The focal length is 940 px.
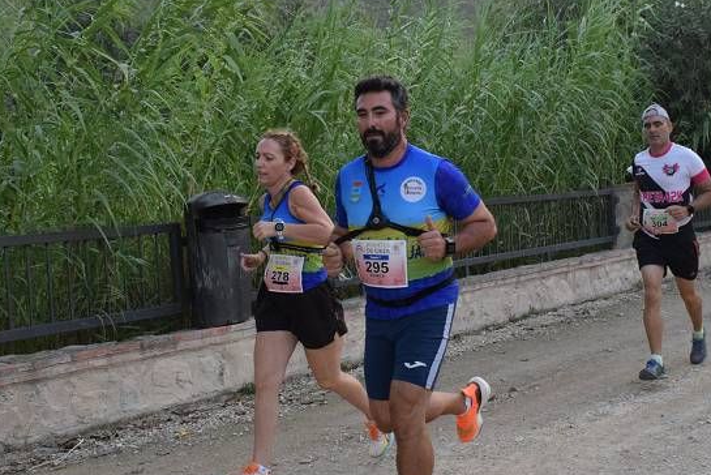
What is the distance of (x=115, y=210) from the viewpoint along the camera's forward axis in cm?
661

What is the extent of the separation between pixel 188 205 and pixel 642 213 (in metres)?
3.36

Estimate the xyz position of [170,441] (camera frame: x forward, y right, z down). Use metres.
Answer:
(5.98, -1.13, 1.25)

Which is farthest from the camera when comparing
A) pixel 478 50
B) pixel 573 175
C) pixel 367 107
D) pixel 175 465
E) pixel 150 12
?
pixel 573 175

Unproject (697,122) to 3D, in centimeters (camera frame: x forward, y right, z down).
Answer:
(1410, 525, -177)

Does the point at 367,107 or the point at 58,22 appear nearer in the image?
the point at 367,107

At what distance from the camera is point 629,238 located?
12.0 m

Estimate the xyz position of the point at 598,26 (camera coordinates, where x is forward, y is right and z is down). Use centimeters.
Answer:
(1109, 292, -254)

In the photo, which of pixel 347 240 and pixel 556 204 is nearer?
pixel 347 240

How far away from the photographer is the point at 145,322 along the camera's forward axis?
6.97 meters

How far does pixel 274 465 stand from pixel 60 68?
2.98m

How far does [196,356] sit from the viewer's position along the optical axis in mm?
6726

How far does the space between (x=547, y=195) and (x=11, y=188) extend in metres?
5.89

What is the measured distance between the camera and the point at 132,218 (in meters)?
6.76

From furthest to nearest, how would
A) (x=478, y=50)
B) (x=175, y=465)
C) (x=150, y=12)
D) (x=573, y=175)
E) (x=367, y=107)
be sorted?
(x=573, y=175), (x=478, y=50), (x=150, y=12), (x=175, y=465), (x=367, y=107)

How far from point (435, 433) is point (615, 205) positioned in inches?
264

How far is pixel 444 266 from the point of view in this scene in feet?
12.9

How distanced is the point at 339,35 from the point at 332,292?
3395mm

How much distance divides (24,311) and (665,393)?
13.9 feet

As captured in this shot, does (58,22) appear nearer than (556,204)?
Yes

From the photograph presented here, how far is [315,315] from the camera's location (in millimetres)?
4891

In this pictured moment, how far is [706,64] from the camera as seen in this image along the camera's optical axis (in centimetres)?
1375

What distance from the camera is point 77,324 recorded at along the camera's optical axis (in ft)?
20.6
